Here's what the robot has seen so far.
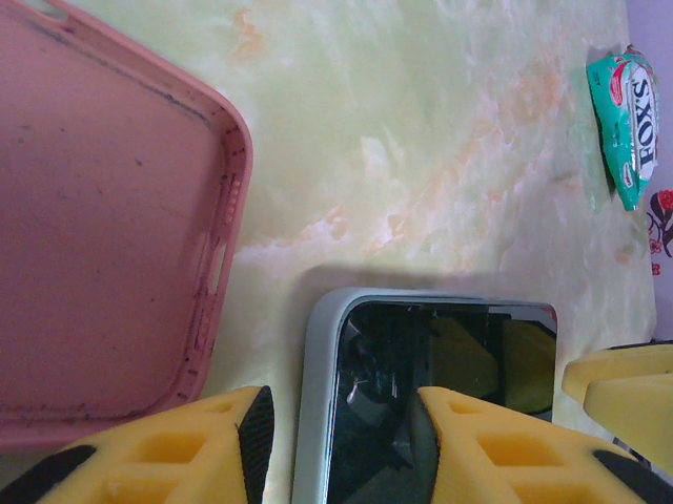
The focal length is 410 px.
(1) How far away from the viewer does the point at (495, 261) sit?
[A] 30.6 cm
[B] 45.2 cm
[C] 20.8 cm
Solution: [C] 20.8 cm
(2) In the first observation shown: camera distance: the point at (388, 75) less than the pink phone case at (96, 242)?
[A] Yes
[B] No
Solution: [B] No
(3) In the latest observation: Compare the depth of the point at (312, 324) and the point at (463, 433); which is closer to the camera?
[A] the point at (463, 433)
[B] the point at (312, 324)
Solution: [A] the point at (463, 433)
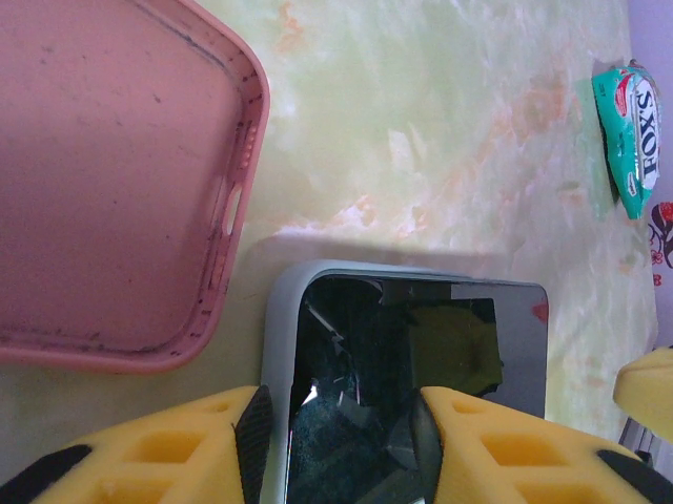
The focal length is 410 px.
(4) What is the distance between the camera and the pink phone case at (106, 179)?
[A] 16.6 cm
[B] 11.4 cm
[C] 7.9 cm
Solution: [C] 7.9 cm
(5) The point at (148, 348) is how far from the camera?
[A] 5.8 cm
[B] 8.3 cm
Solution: [B] 8.3 cm
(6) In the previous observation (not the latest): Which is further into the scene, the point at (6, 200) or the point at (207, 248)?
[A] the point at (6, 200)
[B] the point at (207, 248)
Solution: [B] the point at (207, 248)
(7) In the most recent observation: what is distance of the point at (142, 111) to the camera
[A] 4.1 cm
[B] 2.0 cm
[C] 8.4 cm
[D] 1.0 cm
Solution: [C] 8.4 cm
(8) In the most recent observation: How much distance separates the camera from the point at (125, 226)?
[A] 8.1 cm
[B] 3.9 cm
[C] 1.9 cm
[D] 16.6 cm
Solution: [A] 8.1 cm
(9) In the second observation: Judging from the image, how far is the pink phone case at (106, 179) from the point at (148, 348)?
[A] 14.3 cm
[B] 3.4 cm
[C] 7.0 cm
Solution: [B] 3.4 cm
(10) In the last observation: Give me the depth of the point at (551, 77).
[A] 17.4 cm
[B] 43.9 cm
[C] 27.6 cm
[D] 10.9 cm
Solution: [C] 27.6 cm
